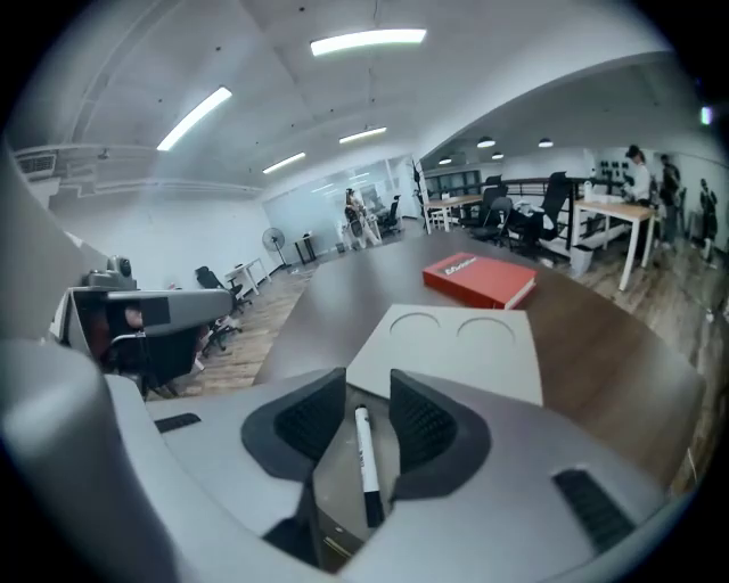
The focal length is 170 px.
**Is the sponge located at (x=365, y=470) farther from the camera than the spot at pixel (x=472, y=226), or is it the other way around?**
can't see any sponge

